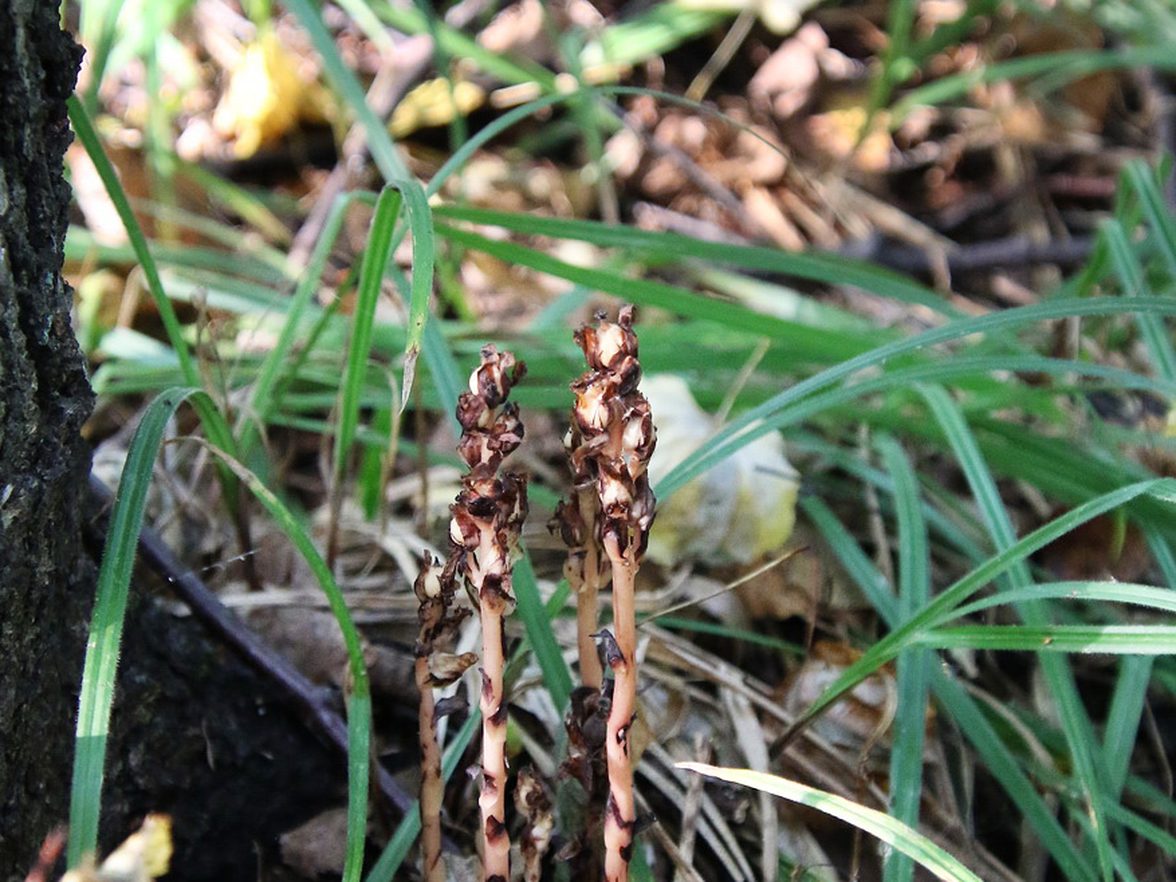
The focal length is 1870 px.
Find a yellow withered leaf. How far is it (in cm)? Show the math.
Location: (722, 491)
Edge pixels: (653, 375), (756, 559)
Apparent size = sqrt((756 - 653)**2 + (559 - 375)**2) = 211 px
Actual size ~ 5.4 cm
Distance = focal length * actual size / apparent size = 1870 * 5.4 / 211 = 47.9 cm
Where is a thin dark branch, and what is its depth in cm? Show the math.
Location: (252, 649)
Edge pixels: (91, 488), (410, 803)
Apparent size = sqrt((410 - 91)**2 + (803 - 488)**2) = 448 px
Actual size ~ 10.1 cm
Distance = focal length * actual size / apparent size = 1870 * 10.1 / 448 = 42.2 cm
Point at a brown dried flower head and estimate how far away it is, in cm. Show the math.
Location: (486, 480)
Edge pixels: (486, 595), (492, 345)
Apparent size = sqrt((492 - 486)**2 + (595 - 345)**2) = 250 px
Actual size ~ 4.4 cm
Distance = focal length * actual size / apparent size = 1870 * 4.4 / 250 = 32.9 cm
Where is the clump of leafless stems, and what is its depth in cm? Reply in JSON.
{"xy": [596, 699], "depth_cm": 36.9}
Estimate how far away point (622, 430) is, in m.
0.326
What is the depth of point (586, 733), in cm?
37.0
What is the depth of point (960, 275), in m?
0.659
